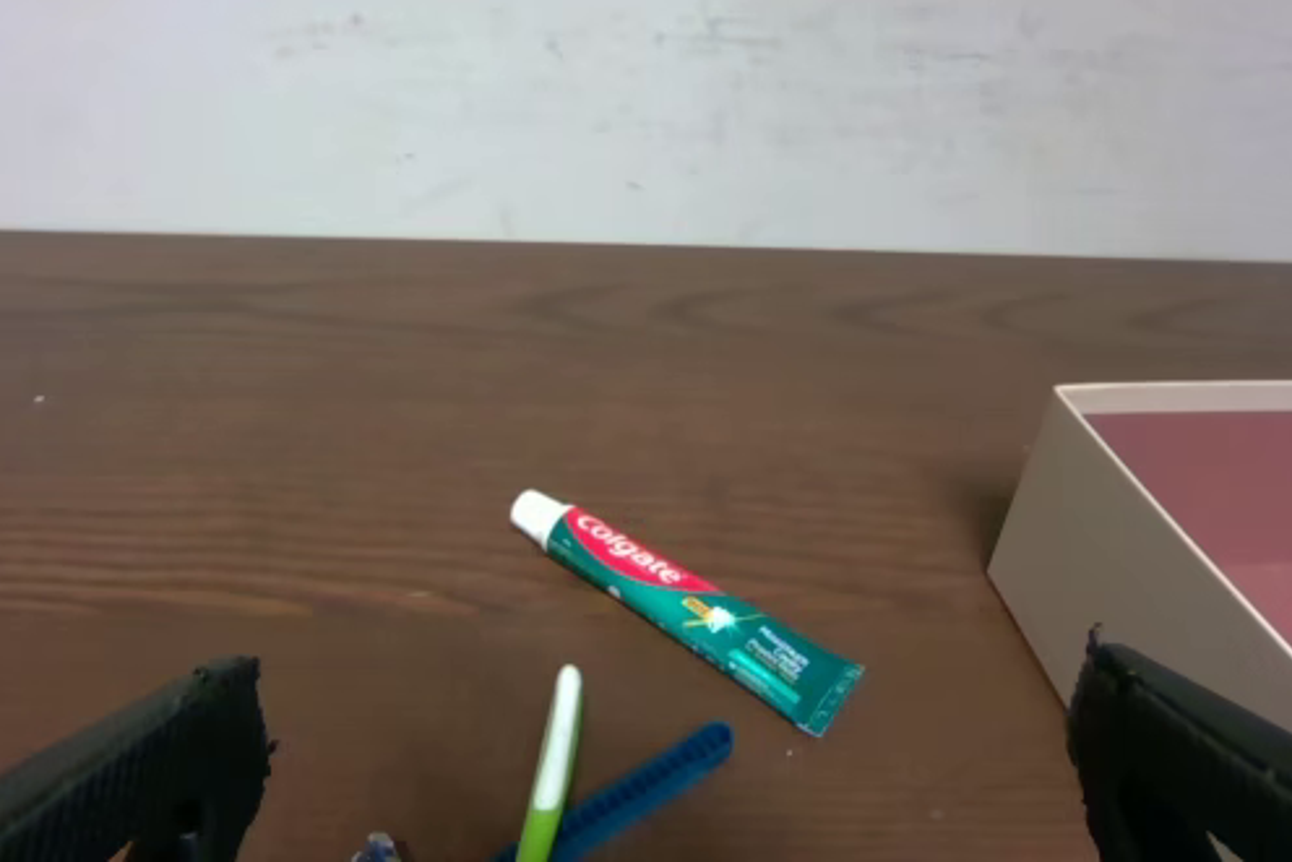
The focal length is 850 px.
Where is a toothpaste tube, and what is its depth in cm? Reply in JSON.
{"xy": [769, 657], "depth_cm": 28.9}
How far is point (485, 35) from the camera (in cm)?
52.7
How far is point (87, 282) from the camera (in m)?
0.521
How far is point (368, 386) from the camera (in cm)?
43.9
